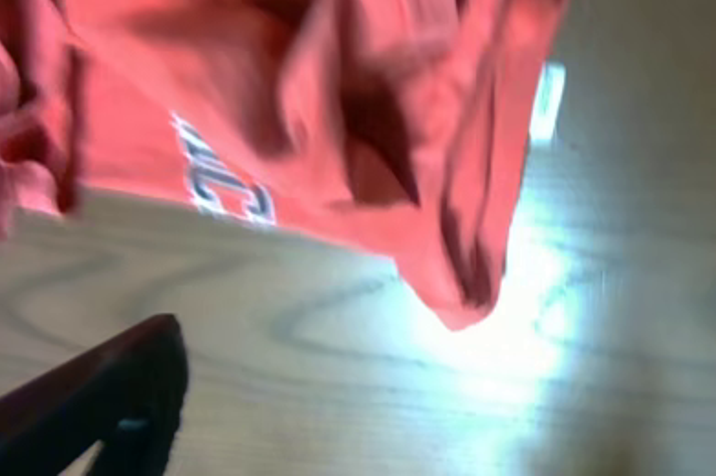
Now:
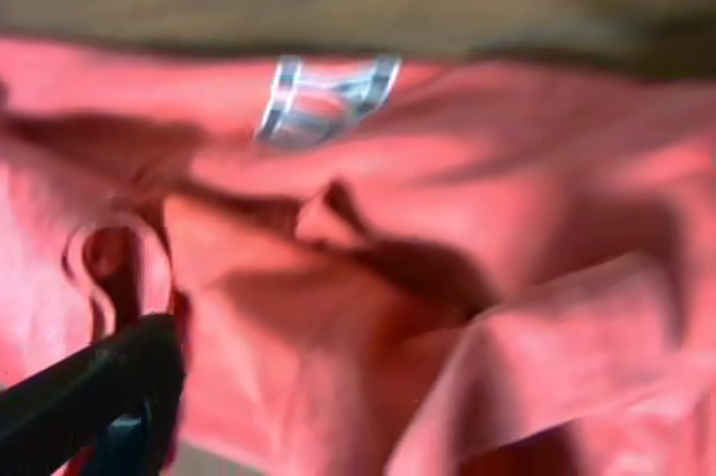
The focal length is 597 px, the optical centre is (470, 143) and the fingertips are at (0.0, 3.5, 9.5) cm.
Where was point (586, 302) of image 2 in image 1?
out of view
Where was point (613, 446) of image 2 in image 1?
[434, 101]
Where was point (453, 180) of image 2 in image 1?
out of view
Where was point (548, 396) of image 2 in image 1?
[388, 25]
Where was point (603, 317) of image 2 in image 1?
out of view
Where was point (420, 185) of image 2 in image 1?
out of view
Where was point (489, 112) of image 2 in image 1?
out of view
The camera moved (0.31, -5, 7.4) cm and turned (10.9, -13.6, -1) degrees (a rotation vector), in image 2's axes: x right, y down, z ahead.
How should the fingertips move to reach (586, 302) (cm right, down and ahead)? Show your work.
In image 1: out of view, so can't triangulate
Estimated depth ≈ 11.5 cm
Right of the camera = (x - centre x) × depth / focal length = (586 - 470) × 11.5 / 597 = 2.2 cm
Down from the camera = (y - centre y) × depth / focal length = (302 - 143) × 11.5 / 597 = 3.1 cm
Offset = (right, down, depth) - fingertips = (2.2, 3.1, 11.5) - (0.0, 3.5, 9.5) = (2.2, -0.4, 2.0) cm
Between the fingers? no
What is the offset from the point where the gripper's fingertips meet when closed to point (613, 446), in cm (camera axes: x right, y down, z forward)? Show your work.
In image 1: (434, 101)
Lens distortion: small
Without the rotation = (434, 101) rotated by (-10.9, 13.6, 1) degrees = (577, 216)
Disparity in y = 216 - 446 = -230 px
Pixels from centre = 216 - 143 = 73 px
Depth = (focal length × move down - pixels from centre × move ahead) / disparity = (597 × (-5) - 73 × 7.4) / (-230) = (-2985 - 540.2) / (-230) = -3525.2 / (-230) = 15.3 cm
Right of the camera = (x - centre x) × depth / focal length = (613 - 470) × 15.3 / 597 = 3.7 cm
Down from the camera = (y - centre y) × depth / focal length = (446 - 143) × 15.3 / 597 = 7.8 cm
Offset = (right, down, depth) - fingertips = (3.7, 7.8, 15.3) - (0.0, 3.5, 9.5) = (3.7, 4.3, 5.8) cm
Between the fingers? no
